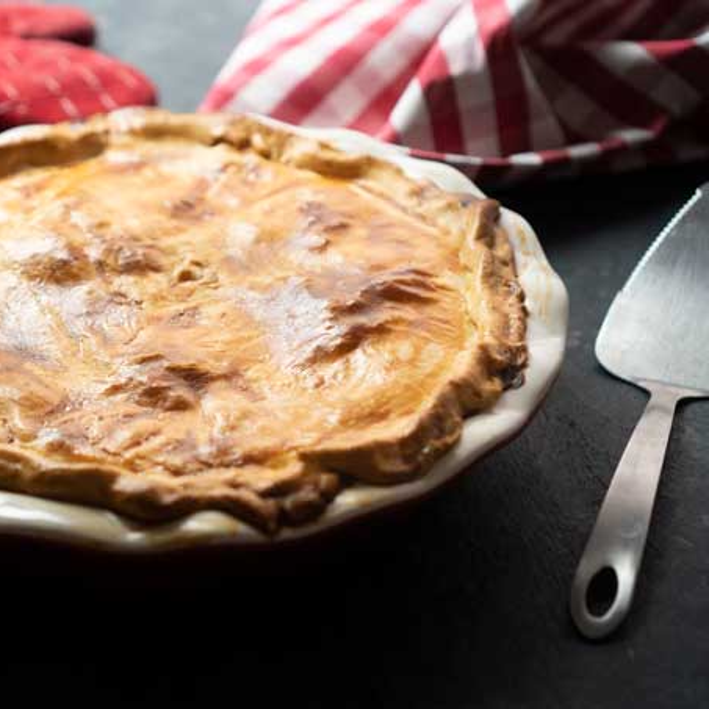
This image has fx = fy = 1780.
The distance between the lens and the white ceramic pie dish at (191, 526) is 528 millimeters.
Measured from the camera, the golden brown crust at (91, 468) is 540 millimeters away.
From the lens, the pie server handle is about 580 millimeters away.
